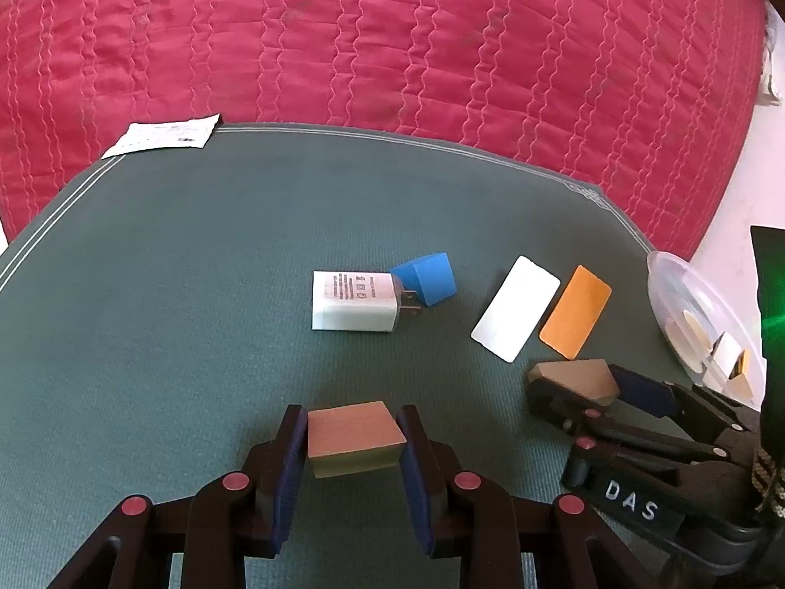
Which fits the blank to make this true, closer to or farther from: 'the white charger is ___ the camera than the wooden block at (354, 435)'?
farther from
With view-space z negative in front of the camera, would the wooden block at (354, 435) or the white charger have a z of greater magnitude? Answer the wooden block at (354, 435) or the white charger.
the white charger
